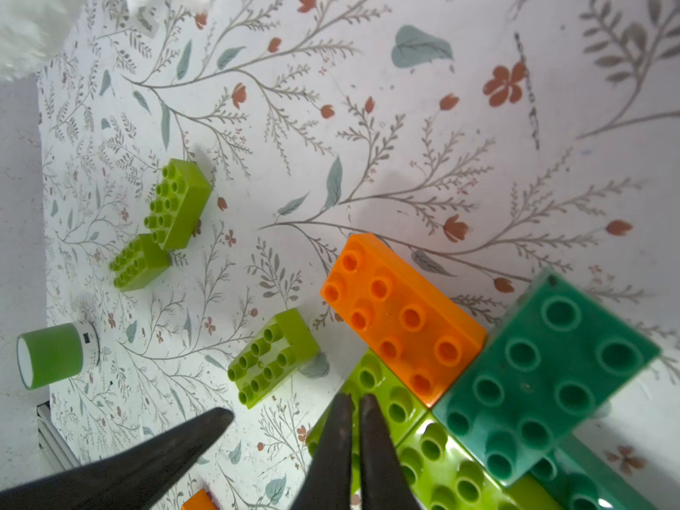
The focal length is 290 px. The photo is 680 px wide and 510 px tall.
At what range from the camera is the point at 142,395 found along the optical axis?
331 mm

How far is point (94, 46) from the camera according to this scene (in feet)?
1.07

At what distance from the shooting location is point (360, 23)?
0.15 m

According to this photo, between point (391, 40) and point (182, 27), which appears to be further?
point (182, 27)

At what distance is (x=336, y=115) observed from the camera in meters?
0.16

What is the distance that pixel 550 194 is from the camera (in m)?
0.11

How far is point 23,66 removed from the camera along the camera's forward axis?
0.21 meters

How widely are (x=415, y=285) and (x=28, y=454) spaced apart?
0.85 m

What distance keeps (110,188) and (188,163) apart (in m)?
0.17

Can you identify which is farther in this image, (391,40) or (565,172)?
(391,40)

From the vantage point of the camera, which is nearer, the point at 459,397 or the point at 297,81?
the point at 459,397

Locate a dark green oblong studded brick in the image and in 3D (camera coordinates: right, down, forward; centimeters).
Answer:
(546, 376), at (6.2, 3.4, 8.3)

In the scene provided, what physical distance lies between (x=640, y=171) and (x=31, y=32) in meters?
0.34

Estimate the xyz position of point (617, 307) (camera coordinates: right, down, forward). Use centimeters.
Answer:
(10.6, 1.9, 10.3)

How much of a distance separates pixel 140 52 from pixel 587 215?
0.37m

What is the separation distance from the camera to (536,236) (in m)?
0.12

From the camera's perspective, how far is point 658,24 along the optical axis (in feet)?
0.30

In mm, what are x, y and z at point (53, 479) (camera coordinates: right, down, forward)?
(-86, 63, 93)
